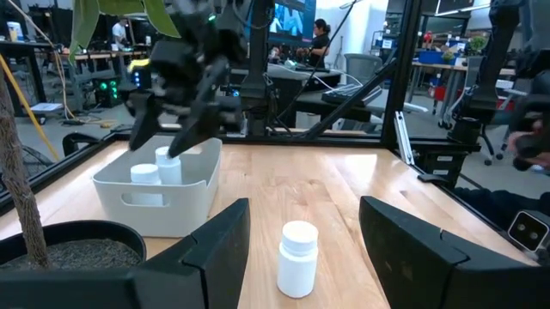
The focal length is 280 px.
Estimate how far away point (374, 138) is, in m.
0.82
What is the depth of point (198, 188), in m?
0.36
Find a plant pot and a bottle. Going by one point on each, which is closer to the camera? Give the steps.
Plant pot: pixel (90, 234), depth ≈ 25.0 cm
Bottle: pixel (298, 250), depth ≈ 27.6 cm
Compare the depths: 25.0 < 27.6
Closer: plant pot
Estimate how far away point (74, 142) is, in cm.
62.7
